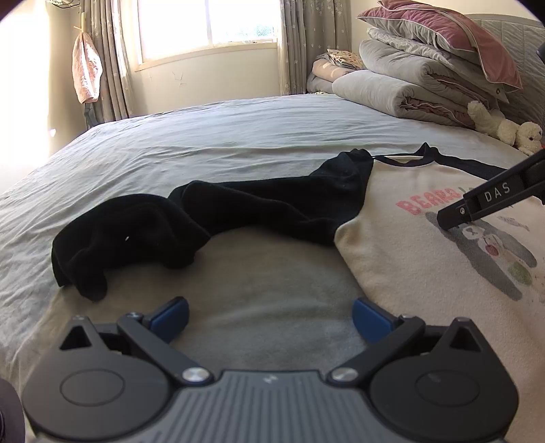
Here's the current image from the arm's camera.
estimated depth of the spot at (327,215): 8.1in
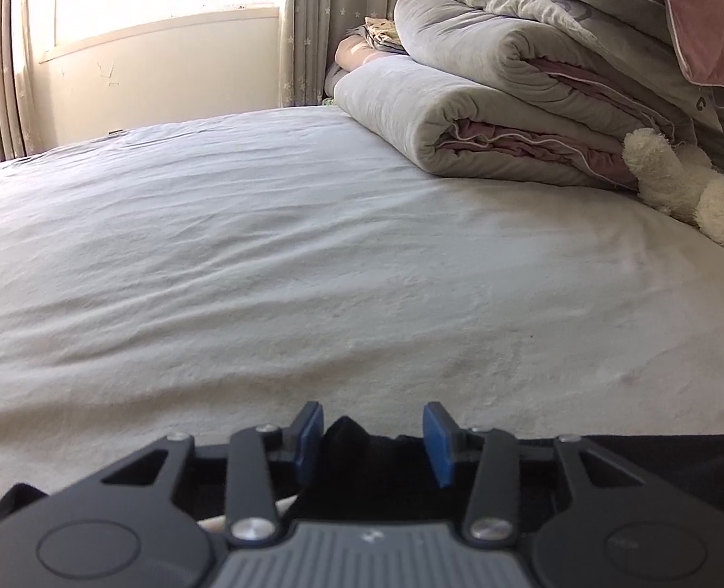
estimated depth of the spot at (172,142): 29.0in
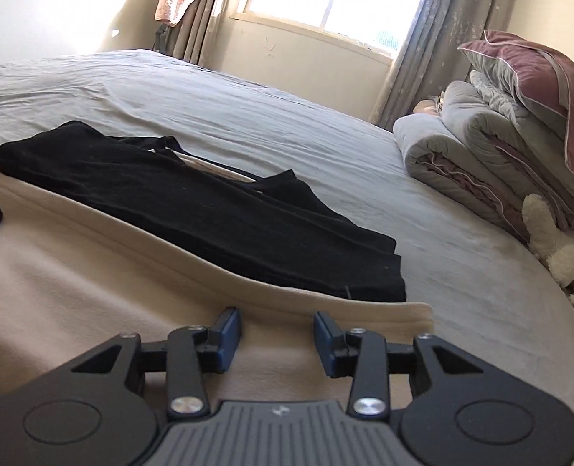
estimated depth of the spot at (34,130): 11.3in
